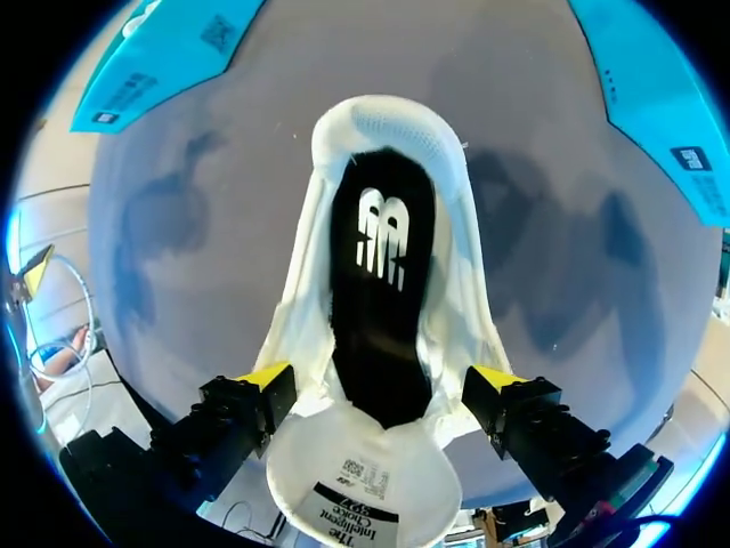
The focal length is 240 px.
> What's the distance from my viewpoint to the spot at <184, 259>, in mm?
203
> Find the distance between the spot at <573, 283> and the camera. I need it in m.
0.166
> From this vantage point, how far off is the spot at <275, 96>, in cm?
15.1
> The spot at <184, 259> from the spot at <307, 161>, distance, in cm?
18.2
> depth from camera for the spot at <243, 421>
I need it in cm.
5.7
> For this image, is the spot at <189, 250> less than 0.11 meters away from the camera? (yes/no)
No.
